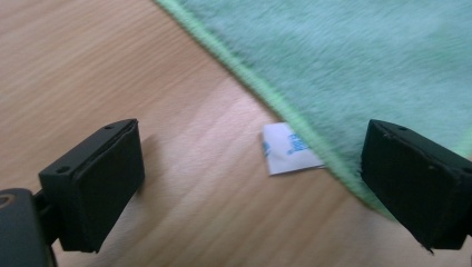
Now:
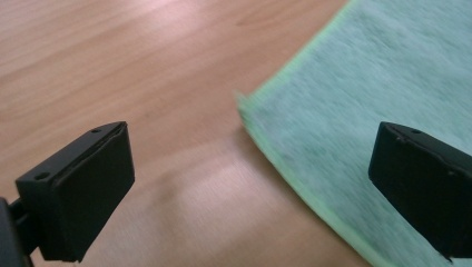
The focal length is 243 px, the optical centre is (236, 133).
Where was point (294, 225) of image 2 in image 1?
[146, 42]
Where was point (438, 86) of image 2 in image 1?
out of view
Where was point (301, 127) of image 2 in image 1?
out of view
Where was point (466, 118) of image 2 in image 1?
out of view
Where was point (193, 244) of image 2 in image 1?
[45, 66]
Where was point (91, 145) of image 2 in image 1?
on the gripper
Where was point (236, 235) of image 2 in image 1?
[89, 55]
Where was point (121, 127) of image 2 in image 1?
on the gripper
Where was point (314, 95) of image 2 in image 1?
out of view
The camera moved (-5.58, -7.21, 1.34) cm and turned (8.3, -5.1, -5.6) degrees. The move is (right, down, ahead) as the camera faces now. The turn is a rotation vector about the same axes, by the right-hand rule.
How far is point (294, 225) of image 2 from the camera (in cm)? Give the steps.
In image 1: (146, 42)
Lens distortion: small
With the camera's turn undone = (146, 42) rotated by (-8.3, 5.1, 5.6) degrees = (180, 75)
Shift in y = 75 − 225 = -150 px
Pixels from centre = 75 − 133 = -58 px
Depth = (focal length × move down − pixels from centre × move ahead) ÷ shift = (243 × (-7.21) − (-58) × 1.34) ÷ (-150) = (-1752.03 − (-77.72)) ÷ (-150) = -1674.31 ÷ (-150) = 11.2 cm
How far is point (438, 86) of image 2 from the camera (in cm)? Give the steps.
In image 1: out of view, so can't triangulate
Depth by eye ≈ 14.1 cm
